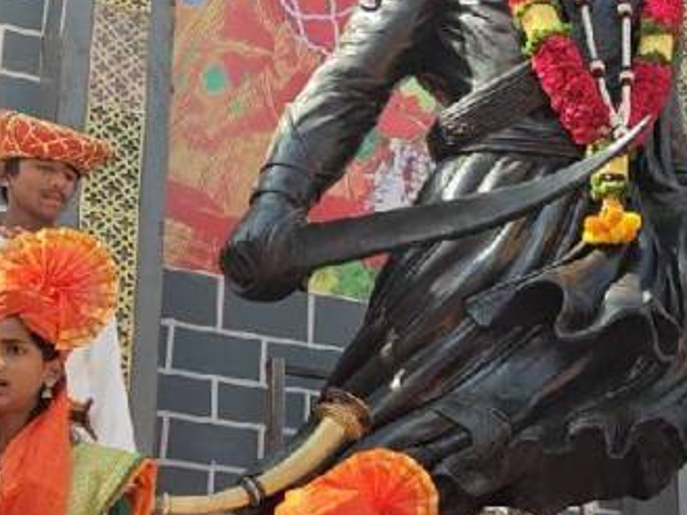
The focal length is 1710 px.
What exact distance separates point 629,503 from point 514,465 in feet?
8.99

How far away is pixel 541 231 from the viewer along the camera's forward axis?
14.2 ft

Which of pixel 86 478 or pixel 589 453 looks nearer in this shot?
pixel 86 478

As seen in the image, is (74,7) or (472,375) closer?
(472,375)

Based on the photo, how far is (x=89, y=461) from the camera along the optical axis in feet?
9.48

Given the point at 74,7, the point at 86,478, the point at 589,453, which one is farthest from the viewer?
the point at 74,7

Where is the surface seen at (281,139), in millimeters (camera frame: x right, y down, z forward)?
(-153, -299, 4407)

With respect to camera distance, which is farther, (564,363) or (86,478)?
(564,363)

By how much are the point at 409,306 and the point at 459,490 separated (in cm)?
54

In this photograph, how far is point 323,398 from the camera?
4151 millimetres

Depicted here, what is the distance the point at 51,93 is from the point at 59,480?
357 centimetres

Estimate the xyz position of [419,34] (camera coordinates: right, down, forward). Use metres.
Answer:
(0.21, -0.60, 4.62)

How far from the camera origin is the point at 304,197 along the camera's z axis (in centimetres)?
431

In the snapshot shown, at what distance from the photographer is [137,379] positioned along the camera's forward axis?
579 cm

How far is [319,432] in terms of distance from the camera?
4050mm

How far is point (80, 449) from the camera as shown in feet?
9.60

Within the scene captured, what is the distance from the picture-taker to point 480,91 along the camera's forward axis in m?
4.47

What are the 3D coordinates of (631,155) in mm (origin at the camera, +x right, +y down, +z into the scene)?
(755, -268, 4449)

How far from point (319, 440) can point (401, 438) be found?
192mm

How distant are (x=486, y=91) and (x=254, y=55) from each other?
251 centimetres

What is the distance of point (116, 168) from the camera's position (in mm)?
6016

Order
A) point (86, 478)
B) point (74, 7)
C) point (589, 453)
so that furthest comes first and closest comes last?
point (74, 7) > point (589, 453) > point (86, 478)

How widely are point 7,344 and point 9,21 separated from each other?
12.6 ft
